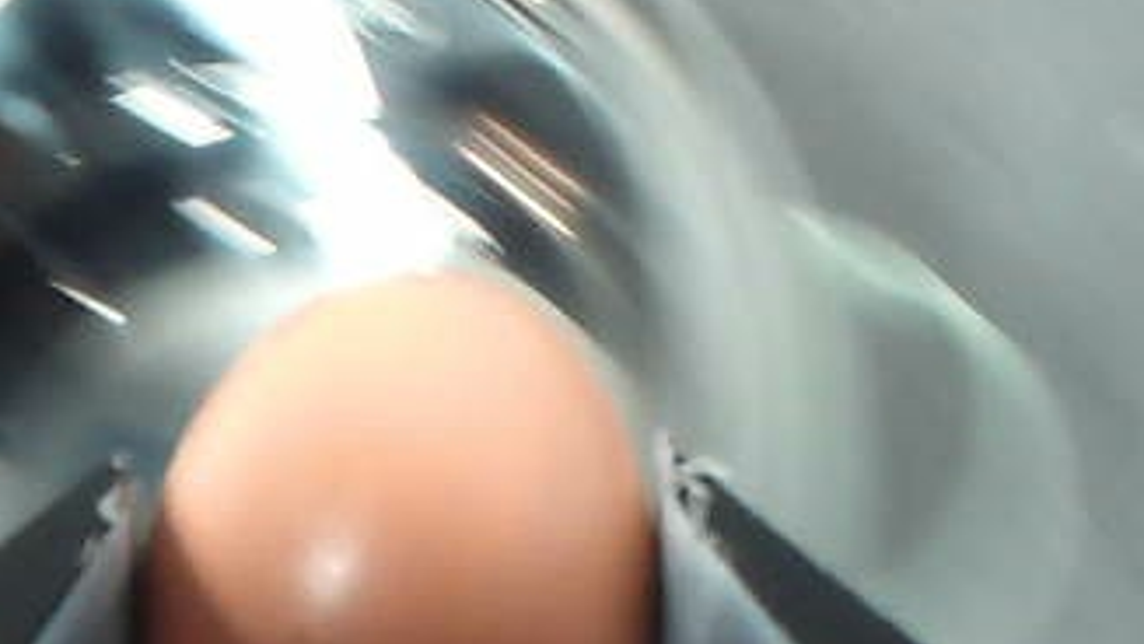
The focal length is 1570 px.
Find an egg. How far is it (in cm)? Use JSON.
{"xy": [400, 572], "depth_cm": 11.1}
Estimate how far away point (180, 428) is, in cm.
35.7
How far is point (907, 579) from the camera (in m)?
0.360
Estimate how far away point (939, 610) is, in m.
0.356
